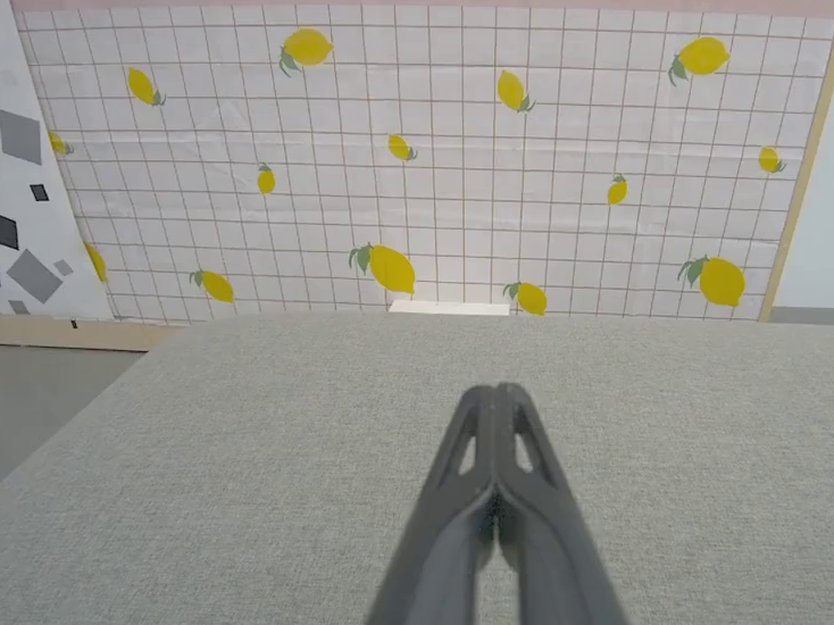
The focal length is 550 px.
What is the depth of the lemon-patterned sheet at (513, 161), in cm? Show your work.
Actual size ≈ 121.7 cm
Endpoints: (61, 165), (802, 160)
Apparent size = √((802 - 61)² + (165 - 160)²) = 741 px
Distance from the camera = focal length · actual size / apparent size = 550 · 121.7 / 741 = 90.3 cm
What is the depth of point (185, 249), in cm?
98.8
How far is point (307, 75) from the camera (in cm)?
83.0
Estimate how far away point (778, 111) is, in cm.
82.2
